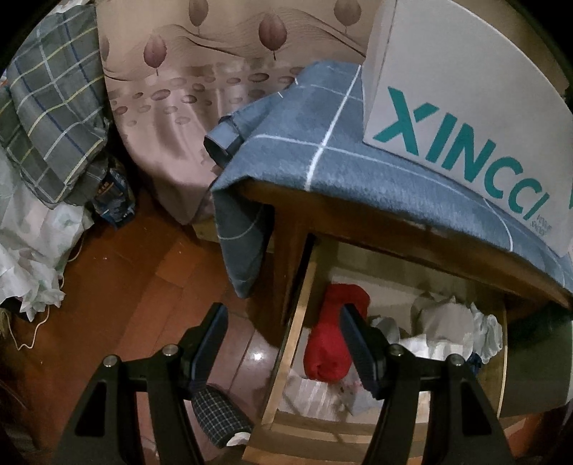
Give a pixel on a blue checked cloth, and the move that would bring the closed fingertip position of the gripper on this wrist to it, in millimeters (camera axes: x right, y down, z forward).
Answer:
(322, 161), offset (19, -75, -32)

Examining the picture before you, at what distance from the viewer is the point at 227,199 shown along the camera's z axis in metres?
0.129

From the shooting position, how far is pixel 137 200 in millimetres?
737

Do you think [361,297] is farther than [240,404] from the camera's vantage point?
No

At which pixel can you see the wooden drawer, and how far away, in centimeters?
[297, 322], 21.6 centimeters

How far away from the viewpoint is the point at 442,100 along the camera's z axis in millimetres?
77

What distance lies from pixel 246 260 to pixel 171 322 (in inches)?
16.16

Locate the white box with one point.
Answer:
(465, 107)

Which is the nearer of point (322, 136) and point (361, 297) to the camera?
point (322, 136)

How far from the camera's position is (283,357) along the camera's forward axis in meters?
0.196

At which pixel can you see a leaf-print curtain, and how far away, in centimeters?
(197, 89), 35.2 centimeters

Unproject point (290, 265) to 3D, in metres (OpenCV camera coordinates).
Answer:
(0.008, 0.022, 0.252)

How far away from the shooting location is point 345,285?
27.9 centimetres

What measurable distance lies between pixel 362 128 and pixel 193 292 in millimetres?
561

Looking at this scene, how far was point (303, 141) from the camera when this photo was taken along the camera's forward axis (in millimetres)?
115

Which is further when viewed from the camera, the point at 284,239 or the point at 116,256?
the point at 116,256

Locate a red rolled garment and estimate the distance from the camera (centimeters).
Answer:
(326, 353), 21.2 centimeters

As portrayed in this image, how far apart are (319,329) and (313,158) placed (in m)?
0.193

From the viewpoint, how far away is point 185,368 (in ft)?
0.214

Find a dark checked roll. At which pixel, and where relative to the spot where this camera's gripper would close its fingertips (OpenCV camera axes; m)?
(222,419), offset (-0.122, 0.317, 0.203)

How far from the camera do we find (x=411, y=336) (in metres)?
0.269

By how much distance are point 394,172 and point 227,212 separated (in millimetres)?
107

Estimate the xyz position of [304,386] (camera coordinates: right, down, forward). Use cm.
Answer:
(2.7, 17.6, 23.5)
